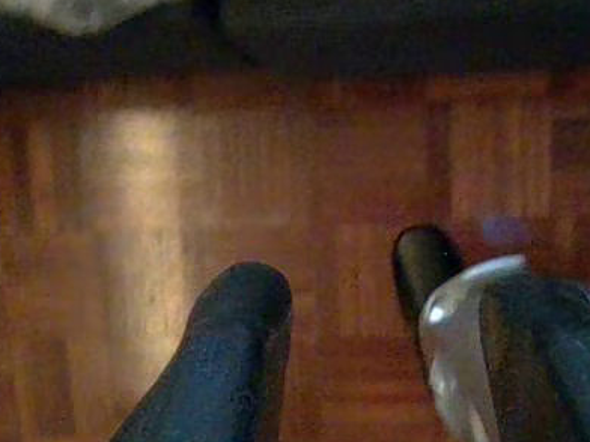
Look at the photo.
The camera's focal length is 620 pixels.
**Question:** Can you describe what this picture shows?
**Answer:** Two dark gripper fingers, with something clear and shiny by the right one, are seen above a reddish-brown parquet floor, with dark shapes along the top edge.

**Question:** In this picture, how far from the camera is the spot at 41,175?
**Answer:** 73.0 cm

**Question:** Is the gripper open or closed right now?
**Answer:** Open

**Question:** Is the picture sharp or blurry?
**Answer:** Blurry and fairly dim

**Question:** In this picture, how far from the camera is the spot at 526,140?
**Answer:** 62.7 cm

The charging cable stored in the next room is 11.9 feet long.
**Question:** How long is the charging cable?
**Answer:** 11.9 feet

